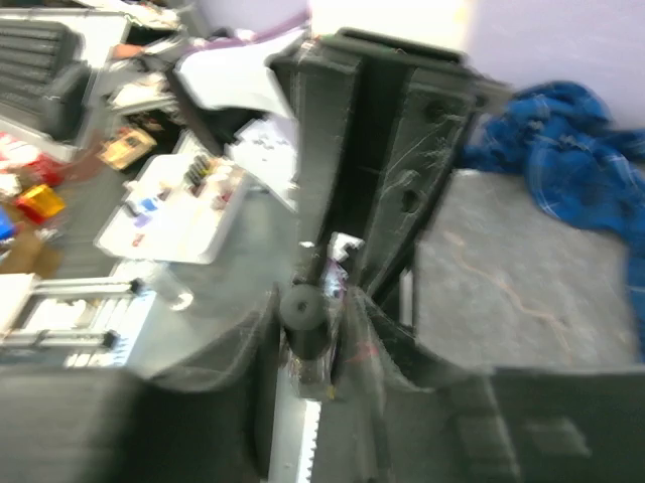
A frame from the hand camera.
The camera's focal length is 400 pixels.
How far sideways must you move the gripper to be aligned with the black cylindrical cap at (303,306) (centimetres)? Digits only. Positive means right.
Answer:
-0.3
